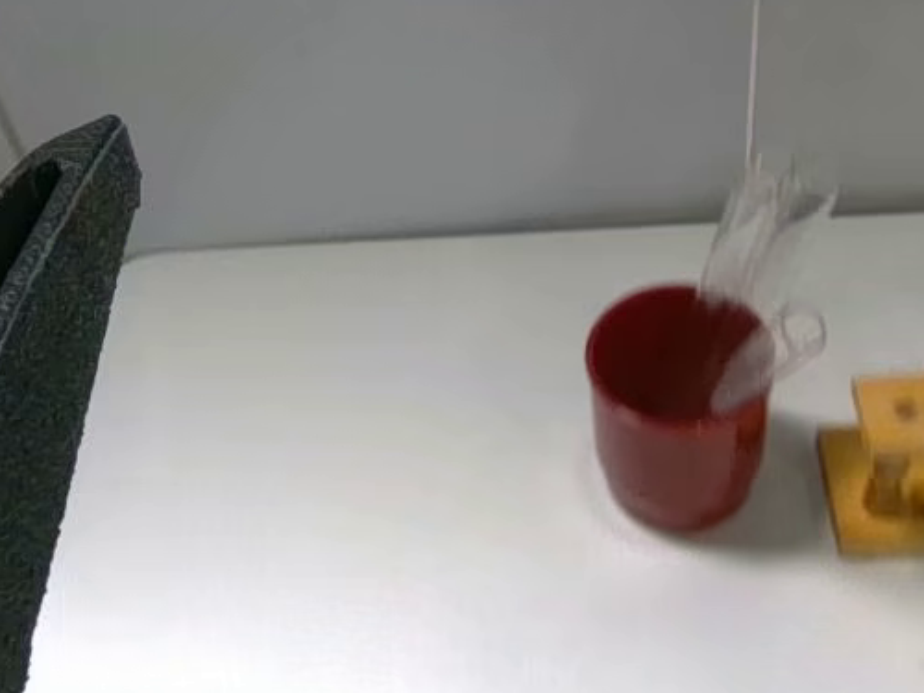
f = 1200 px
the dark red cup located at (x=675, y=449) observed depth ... 49.7 cm
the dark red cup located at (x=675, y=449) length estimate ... 11.1 cm
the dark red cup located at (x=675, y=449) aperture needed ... 7.3 cm
